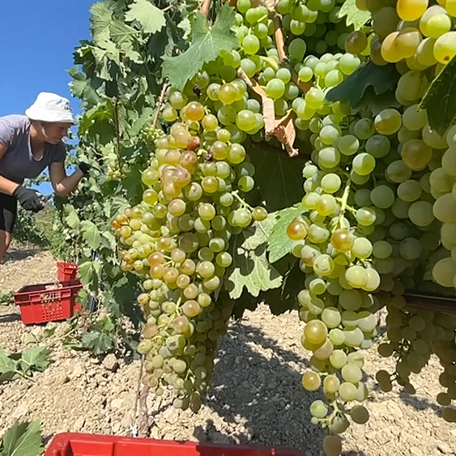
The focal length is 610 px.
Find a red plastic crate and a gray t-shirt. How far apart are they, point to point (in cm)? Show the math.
Red plastic crate: pixel (48, 301), depth ≈ 425.2 cm
Gray t-shirt: pixel (14, 149), depth ≈ 351.1 cm
Offset across the image ≈ 96.0 cm
Depth offset = 425.2 - 351.1 = 74.1 cm
Straight-line distance = √(offset across the image² + depth offset²) = √(96.0² + 74.1²) = 121.3 cm
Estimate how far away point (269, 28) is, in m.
1.446
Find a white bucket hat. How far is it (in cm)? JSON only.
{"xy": [51, 108], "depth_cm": 345.7}
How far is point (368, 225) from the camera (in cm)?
117.6
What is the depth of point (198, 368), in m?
1.637
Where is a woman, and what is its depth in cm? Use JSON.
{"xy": [0, 194], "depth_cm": 376.8}
